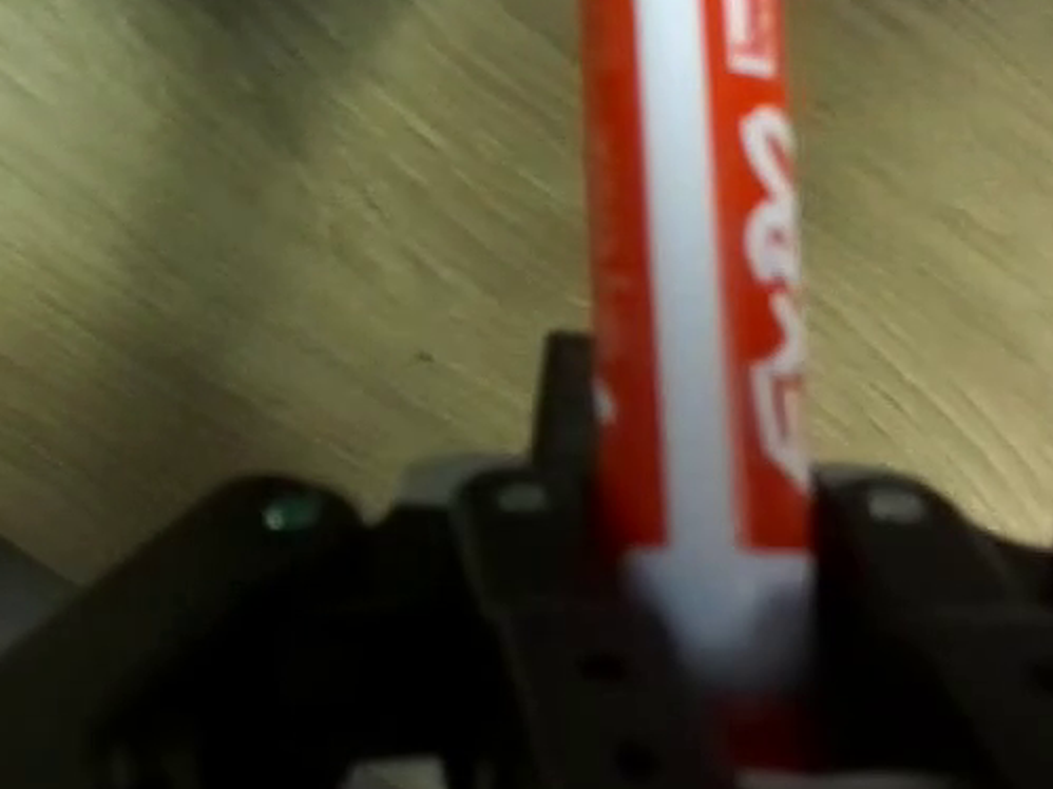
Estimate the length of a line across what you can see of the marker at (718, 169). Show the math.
True span ≈ 1.8 cm
Opposite edges: (586, 174), (793, 167)
Span in pixels = √((793 - 586)² + (174 - 167)²) = 207 px
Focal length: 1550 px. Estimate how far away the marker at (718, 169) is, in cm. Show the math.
Depth = focal length · true span / span in pixels = 1550 · 1.8 / 207 = 13.5 cm
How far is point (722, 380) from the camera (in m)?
0.131
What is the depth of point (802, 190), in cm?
30.1
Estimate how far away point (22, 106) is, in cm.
28.7
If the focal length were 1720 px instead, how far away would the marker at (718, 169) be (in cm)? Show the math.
Depth = focal length · true span / span in pixels = 1720 · 1.8 / 207 = 15.0 cm
